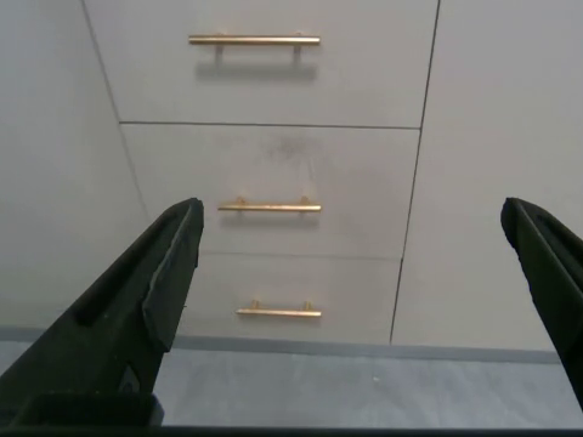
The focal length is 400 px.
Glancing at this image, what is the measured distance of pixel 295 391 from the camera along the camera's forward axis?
2.688ft

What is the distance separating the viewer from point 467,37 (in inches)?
18.06

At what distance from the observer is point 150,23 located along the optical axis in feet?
1.573

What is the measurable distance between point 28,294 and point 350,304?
63.9 cm

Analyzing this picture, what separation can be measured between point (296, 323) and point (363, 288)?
0.168m

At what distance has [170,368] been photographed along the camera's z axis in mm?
878

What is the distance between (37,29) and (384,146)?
0.456 meters

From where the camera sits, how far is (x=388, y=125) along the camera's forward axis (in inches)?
21.08

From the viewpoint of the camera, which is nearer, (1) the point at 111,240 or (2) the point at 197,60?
(2) the point at 197,60

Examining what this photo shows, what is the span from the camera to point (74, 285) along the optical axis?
792 mm

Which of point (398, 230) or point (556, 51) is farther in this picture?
point (398, 230)

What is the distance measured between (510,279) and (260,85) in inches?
21.89

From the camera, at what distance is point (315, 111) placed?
1.741ft

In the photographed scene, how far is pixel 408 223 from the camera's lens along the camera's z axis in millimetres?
636

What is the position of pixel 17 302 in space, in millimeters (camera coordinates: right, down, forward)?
(-557, 173, 857)

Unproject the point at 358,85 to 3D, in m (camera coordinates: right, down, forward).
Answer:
(0.088, -0.172, 0.506)

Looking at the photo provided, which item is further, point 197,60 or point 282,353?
point 282,353
